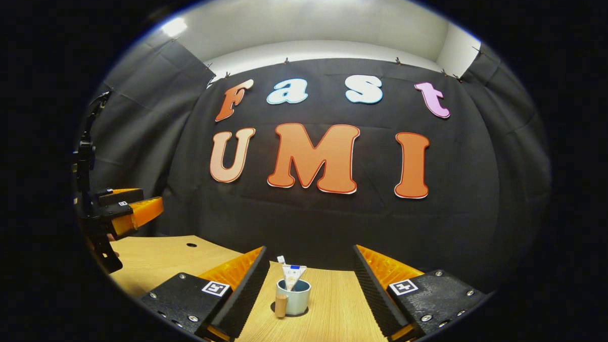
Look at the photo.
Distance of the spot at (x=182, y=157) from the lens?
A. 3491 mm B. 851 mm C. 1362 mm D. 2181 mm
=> B
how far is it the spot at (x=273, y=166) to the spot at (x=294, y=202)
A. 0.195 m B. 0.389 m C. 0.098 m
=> A
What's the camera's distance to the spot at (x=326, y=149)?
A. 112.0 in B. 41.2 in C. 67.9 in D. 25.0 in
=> D
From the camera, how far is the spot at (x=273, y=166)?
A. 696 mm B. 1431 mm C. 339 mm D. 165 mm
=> A
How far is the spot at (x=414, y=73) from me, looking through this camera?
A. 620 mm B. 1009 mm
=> A
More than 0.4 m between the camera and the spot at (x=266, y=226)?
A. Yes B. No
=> A
